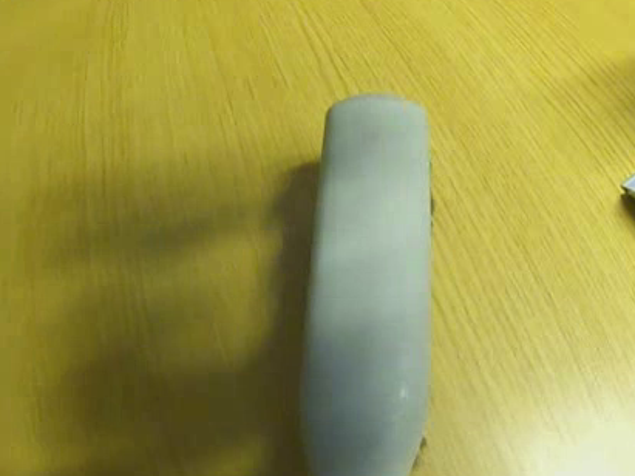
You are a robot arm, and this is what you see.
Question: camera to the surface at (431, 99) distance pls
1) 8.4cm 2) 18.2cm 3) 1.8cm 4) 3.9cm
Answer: 2

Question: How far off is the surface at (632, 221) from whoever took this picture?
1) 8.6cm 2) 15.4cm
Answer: 2

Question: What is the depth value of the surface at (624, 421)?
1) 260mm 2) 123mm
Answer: 2

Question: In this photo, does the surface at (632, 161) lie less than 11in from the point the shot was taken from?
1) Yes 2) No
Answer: 1

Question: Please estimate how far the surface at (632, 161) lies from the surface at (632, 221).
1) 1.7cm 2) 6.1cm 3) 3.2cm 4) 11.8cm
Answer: 3

